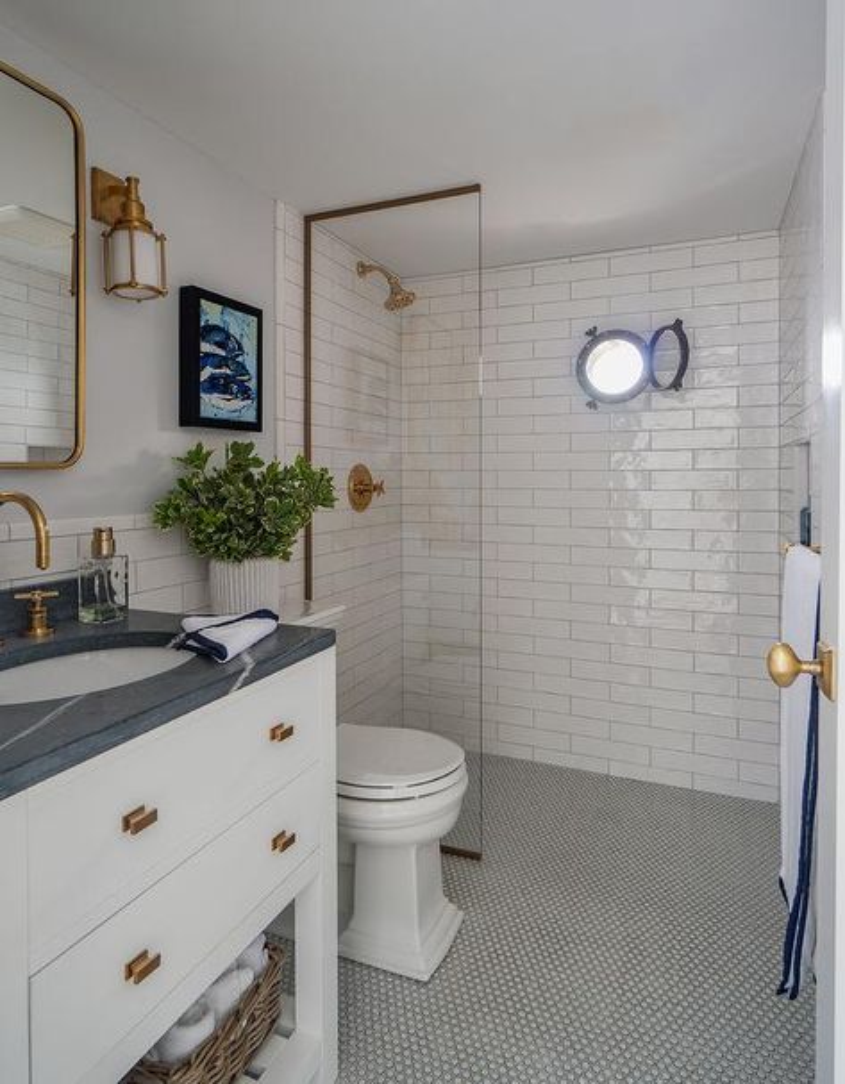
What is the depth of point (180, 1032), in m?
1.362
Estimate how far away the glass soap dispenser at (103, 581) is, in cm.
167.6
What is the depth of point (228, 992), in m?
1.487
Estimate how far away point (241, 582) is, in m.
2.004
